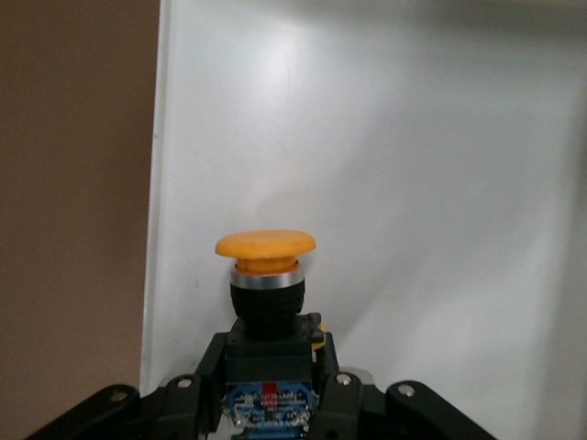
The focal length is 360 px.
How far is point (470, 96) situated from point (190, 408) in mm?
172

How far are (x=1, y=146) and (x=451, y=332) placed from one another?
24.5 cm

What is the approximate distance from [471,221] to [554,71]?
8.0cm

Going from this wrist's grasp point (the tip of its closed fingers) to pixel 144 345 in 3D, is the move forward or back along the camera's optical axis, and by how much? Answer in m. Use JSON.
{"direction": "forward", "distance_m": 0.019}

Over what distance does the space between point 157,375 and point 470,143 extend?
19.4 centimetres

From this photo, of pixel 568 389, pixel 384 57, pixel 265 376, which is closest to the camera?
pixel 265 376

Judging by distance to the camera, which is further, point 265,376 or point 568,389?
point 568,389

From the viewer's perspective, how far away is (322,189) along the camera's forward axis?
0.558ft

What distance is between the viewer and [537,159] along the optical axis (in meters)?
0.172

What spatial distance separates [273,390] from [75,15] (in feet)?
0.627

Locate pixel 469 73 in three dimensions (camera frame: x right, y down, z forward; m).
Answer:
(0.081, -0.069, 0.165)

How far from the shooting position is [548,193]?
0.571 feet

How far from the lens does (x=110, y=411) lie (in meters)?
0.101

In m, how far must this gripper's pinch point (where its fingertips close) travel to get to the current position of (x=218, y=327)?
0.032

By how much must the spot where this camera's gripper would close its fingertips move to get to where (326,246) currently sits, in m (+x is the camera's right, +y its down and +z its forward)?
(0.026, -0.048, 0.010)

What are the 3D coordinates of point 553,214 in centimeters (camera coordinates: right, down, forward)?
(12.9, -0.4, 17.6)

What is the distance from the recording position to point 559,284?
7.11 inches

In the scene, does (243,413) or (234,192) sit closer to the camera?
(243,413)

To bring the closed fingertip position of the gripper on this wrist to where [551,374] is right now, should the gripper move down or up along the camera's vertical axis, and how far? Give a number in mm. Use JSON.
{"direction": "down", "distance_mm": 22}

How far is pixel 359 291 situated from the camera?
17.8 cm

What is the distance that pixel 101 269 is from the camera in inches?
7.15

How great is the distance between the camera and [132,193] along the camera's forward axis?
176mm

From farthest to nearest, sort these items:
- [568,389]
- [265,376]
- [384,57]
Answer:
[568,389] > [384,57] > [265,376]

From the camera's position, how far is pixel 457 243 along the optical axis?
17.6 centimetres

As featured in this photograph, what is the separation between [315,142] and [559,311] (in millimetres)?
154

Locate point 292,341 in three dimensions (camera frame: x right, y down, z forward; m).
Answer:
(-0.001, 0.043, 0.126)
